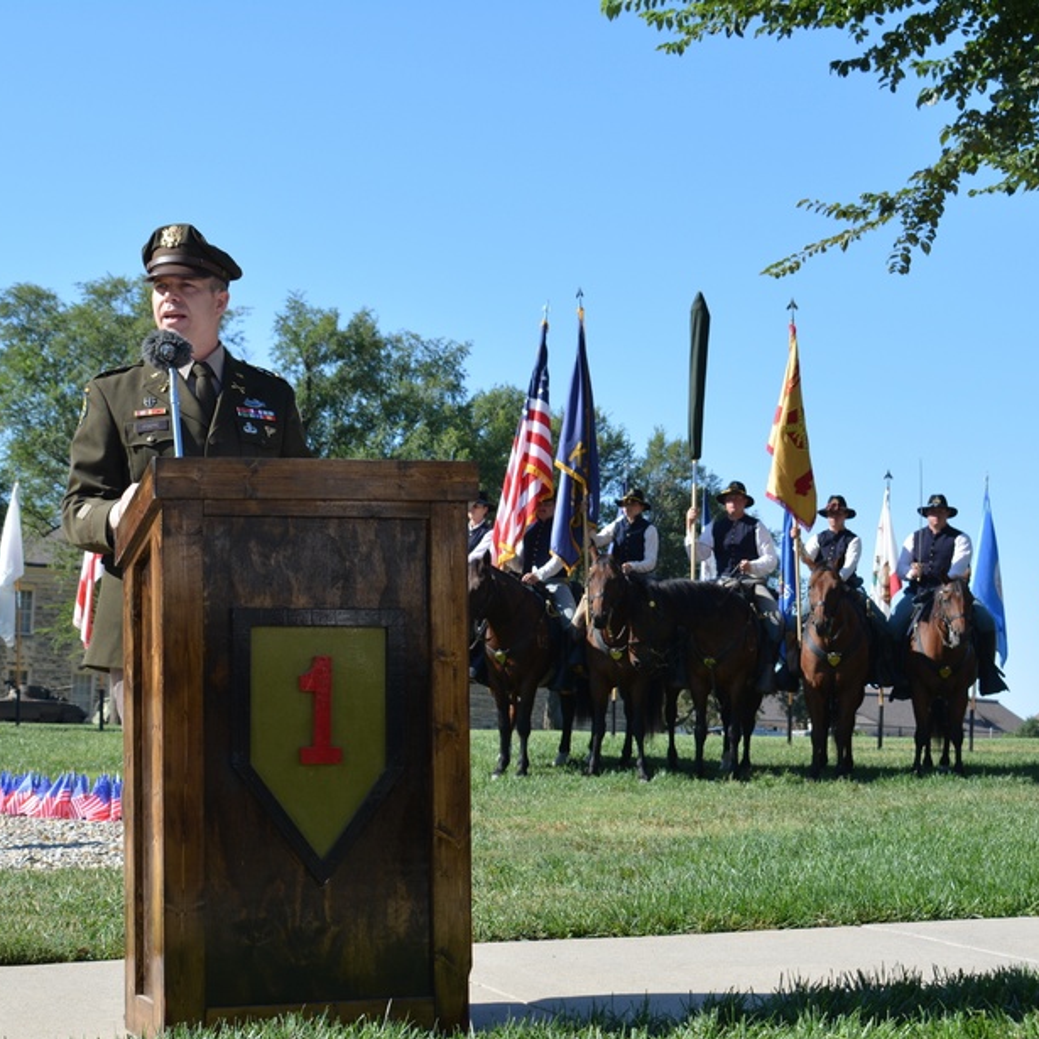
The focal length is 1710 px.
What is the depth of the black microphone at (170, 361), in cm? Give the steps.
Edges: (146, 336), (184, 455)
True size across the line of sight ≈ 33.4 cm
Apparent size = √((184 - 146)² + (455 - 336)²) = 125 px
Depth = focal length · true size / apparent size = 1710 · 33.4 / 125 = 456.9 cm
